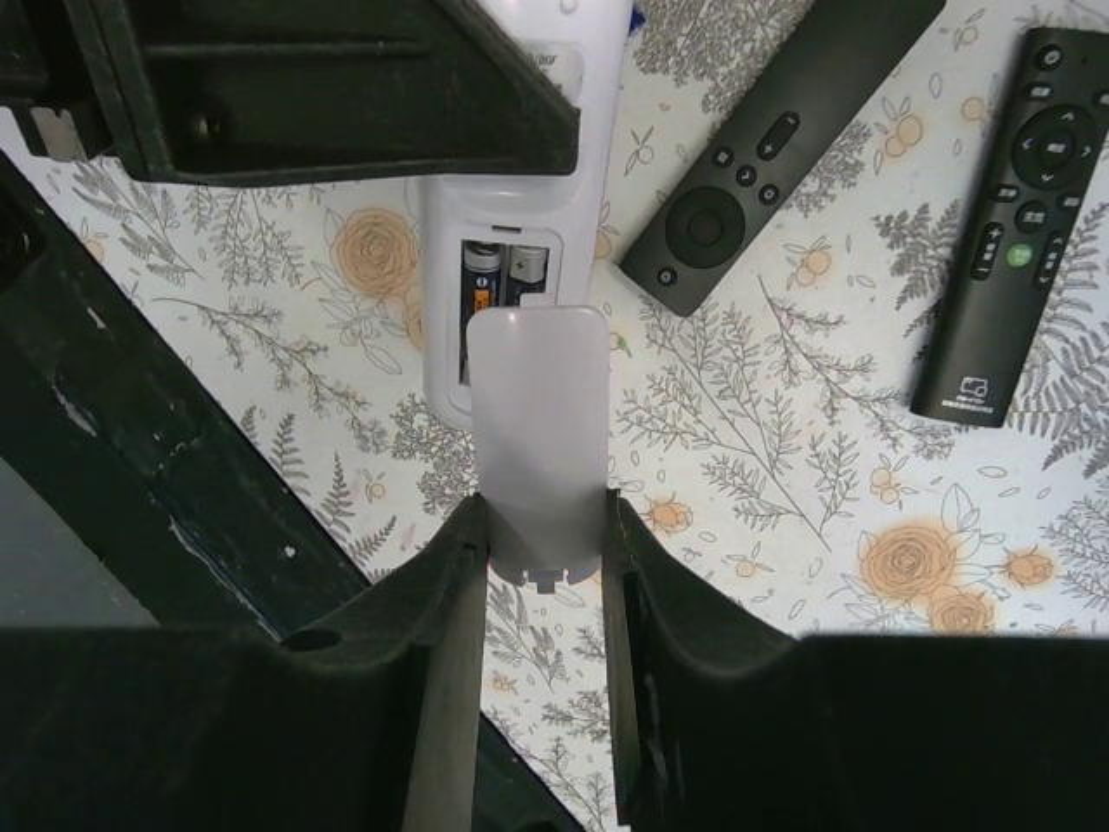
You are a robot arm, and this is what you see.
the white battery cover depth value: 138 mm
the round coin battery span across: no round coin battery in view
